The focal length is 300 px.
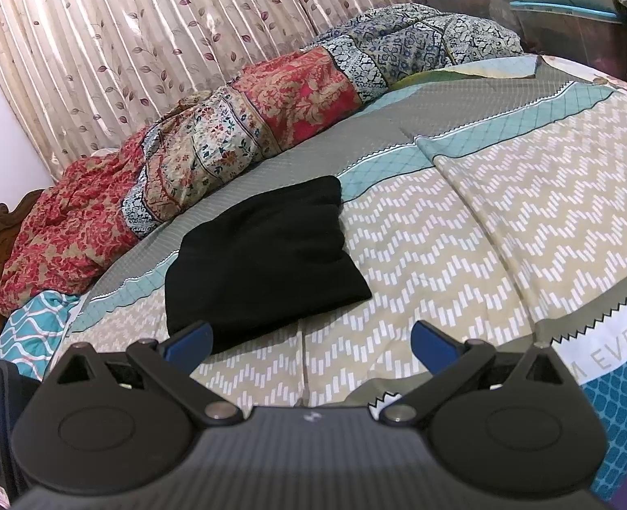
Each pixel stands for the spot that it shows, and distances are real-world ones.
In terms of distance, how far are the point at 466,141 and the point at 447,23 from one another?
1.493ft

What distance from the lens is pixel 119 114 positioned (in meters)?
1.033

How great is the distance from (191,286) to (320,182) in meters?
0.211

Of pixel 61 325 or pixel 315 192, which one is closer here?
pixel 315 192

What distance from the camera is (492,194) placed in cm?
26.9

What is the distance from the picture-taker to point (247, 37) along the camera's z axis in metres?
0.971

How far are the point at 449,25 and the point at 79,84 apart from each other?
4.768 ft

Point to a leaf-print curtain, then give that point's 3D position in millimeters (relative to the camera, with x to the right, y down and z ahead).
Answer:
(155,42), at (-637, -854, 879)

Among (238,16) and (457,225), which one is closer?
(457,225)

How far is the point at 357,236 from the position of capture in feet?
1.097

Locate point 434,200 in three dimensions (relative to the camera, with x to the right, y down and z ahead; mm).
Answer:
(131, -58, 306)

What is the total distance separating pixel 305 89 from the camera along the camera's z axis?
1.904ft

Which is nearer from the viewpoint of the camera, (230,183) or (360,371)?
(360,371)

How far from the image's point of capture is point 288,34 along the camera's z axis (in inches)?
39.04

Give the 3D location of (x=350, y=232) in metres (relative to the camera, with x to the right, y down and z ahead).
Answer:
(0.042, -0.026, 0.344)

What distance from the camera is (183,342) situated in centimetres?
10.0

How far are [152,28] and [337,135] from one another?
1005 mm

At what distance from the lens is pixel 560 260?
0.183m
